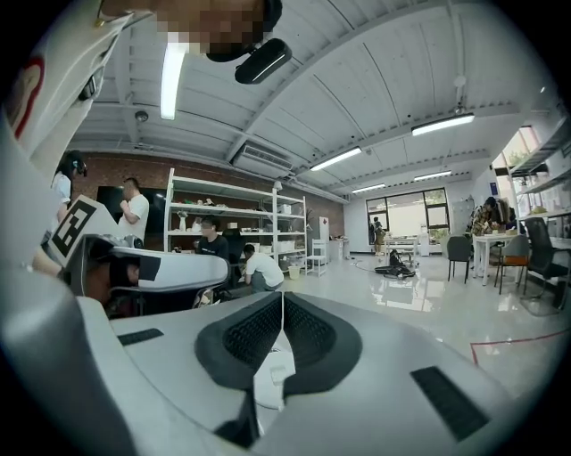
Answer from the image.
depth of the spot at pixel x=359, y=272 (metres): 3.033
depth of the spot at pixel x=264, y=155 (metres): 2.725
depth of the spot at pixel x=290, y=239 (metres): 3.743
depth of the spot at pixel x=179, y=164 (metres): 2.243
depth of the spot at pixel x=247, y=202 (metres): 3.192
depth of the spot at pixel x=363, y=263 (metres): 3.853
